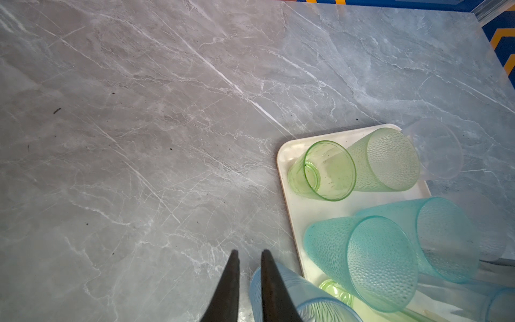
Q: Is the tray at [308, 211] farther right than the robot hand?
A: Yes
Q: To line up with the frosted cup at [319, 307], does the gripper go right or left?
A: Right
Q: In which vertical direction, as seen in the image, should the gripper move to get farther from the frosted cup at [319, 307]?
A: Up
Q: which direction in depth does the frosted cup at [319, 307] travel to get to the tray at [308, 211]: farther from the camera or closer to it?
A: Farther
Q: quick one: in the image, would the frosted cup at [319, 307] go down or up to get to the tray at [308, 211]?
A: Up
